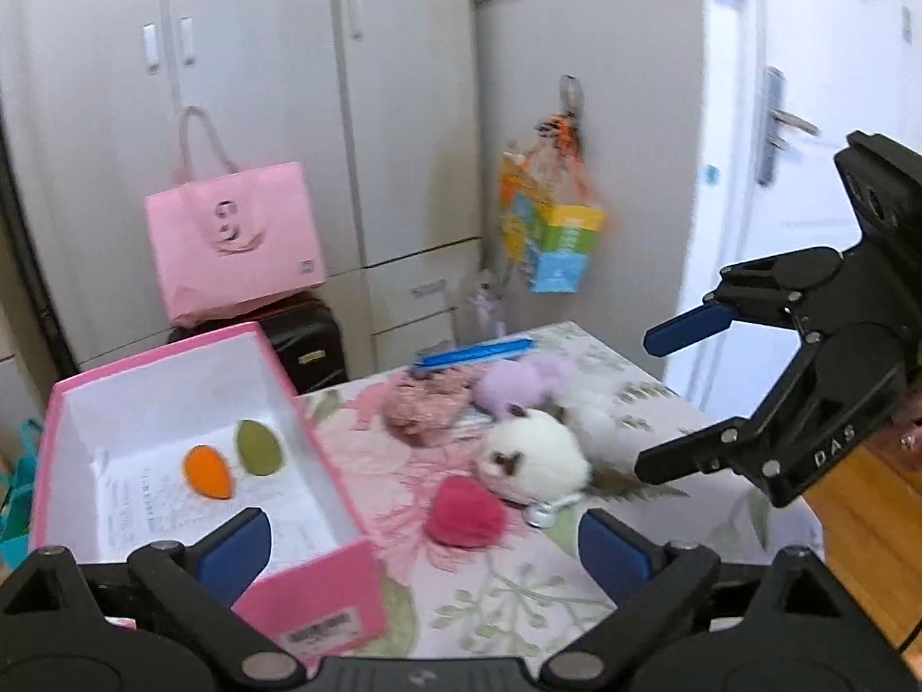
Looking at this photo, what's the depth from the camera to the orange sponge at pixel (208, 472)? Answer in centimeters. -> ~42.2 cm.
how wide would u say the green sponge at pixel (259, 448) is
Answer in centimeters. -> ~4.0 cm.
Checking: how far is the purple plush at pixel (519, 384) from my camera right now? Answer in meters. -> ~0.461 m.
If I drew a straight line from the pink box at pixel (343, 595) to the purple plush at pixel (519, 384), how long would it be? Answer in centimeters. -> ~25.8 cm.
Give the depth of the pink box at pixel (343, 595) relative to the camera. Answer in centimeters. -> ~27.3 cm.
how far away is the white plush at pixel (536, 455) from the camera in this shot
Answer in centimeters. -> ~38.3 cm.
